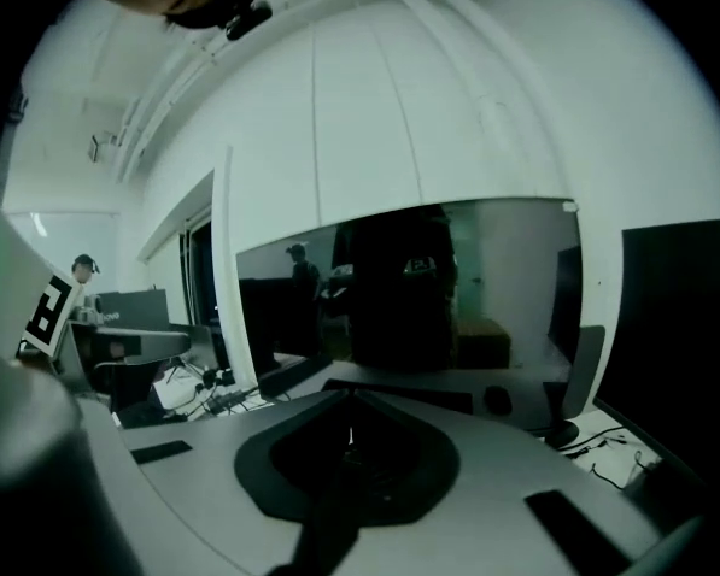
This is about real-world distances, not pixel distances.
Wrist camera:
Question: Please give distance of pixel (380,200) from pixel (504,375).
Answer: 48.0cm

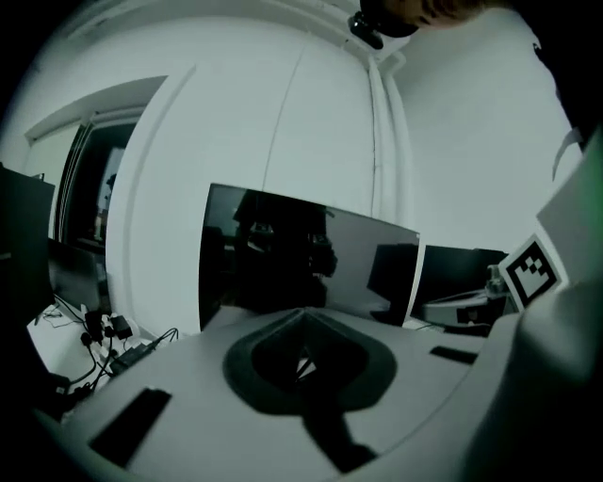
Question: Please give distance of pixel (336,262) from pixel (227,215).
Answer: 23.9cm

